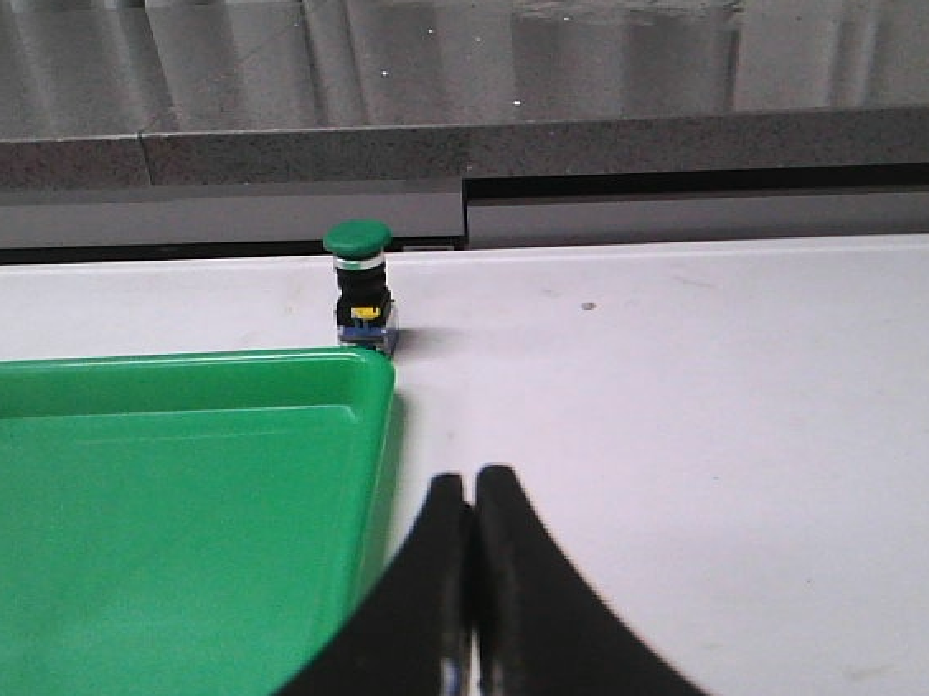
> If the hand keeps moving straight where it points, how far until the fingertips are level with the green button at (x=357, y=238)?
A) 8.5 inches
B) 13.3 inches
B) 13.3 inches
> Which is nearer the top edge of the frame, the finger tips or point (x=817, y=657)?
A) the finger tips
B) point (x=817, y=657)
A) the finger tips
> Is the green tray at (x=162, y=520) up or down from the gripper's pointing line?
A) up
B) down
B) down
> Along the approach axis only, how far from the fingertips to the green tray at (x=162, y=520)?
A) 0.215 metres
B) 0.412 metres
A) 0.215 metres
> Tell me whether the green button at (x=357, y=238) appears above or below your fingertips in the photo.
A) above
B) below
A) above
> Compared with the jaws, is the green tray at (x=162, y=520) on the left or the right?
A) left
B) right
A) left
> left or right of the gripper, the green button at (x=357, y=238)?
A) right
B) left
B) left
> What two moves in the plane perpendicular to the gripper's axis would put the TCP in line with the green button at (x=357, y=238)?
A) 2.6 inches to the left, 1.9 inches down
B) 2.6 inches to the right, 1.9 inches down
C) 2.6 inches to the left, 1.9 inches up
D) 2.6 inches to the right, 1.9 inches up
A) 2.6 inches to the left, 1.9 inches down
